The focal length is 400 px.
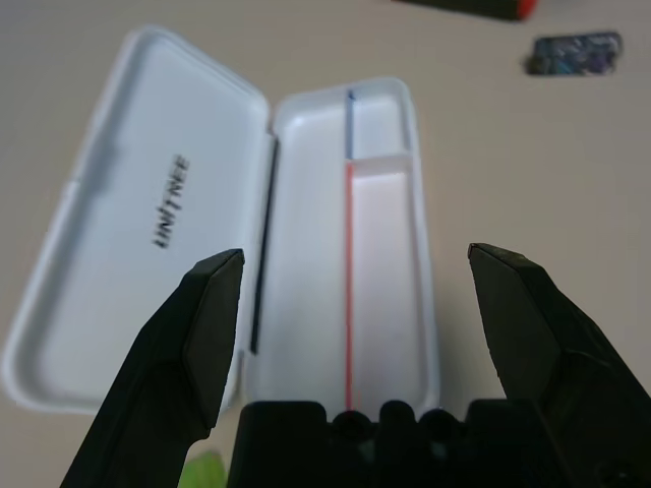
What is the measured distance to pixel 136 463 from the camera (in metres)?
0.068

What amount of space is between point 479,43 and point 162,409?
27.5cm

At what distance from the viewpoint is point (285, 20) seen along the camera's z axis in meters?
0.319

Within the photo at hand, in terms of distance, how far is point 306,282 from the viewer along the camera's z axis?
20.2cm

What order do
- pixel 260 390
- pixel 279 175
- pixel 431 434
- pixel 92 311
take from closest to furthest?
1. pixel 431 434
2. pixel 92 311
3. pixel 260 390
4. pixel 279 175

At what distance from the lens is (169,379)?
3.09 inches

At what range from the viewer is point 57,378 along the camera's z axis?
13.7 cm

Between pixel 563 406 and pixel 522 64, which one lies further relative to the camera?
pixel 522 64

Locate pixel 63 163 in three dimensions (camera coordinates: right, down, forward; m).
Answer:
(-0.201, -0.063, 0.304)

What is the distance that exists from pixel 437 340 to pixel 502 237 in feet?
0.197

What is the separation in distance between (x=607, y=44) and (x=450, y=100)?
0.086 meters

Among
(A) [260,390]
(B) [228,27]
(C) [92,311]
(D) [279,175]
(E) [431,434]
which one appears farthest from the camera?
(B) [228,27]

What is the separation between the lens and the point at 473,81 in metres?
0.243

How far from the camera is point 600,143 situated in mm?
203

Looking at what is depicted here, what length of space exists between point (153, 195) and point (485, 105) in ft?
0.616

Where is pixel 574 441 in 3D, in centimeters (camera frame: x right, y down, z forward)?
(4.6, 3.6, 7.4)

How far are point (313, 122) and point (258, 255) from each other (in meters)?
0.094

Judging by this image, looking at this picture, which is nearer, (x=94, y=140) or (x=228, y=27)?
(x=94, y=140)

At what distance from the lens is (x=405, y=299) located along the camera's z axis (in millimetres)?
188

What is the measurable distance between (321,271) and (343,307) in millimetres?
22

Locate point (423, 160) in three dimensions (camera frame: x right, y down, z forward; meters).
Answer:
(0.054, -0.047, 0.223)

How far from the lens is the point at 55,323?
0.142m
